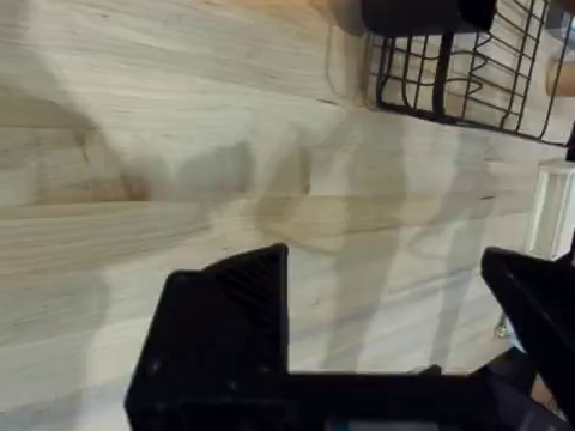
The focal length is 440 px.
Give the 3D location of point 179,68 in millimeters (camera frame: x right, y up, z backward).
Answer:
(-77, 104, -311)

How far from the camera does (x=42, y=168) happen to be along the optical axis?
268 mm

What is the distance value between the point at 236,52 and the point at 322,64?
0.313ft

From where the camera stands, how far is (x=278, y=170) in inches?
15.54

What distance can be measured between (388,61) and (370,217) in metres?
0.170

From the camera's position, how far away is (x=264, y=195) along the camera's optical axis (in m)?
0.390

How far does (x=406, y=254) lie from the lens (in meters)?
0.576

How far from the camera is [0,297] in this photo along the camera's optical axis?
10.57 inches

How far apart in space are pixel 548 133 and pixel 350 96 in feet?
1.869

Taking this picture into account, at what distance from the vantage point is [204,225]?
1.164 feet

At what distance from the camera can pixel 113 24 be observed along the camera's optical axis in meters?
0.276

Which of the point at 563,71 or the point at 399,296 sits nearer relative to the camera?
the point at 399,296

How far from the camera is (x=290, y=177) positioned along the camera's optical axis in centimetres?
40.7

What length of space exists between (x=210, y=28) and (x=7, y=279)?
21.7 cm

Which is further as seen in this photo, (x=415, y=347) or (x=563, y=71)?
(x=563, y=71)

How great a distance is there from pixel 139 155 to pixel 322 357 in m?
0.320

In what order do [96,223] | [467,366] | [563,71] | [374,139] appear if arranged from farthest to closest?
1. [467,366]
2. [563,71]
3. [374,139]
4. [96,223]

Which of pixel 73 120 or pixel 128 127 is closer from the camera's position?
pixel 73 120

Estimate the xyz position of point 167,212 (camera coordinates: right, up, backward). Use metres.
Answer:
(-0.091, 0.002, -0.330)

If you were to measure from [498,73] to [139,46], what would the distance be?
1.764ft

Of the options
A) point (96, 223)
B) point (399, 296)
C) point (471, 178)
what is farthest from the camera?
point (471, 178)

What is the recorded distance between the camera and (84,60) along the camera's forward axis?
0.885 feet

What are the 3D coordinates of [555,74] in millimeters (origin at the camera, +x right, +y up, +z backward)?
(461, 242, -752)
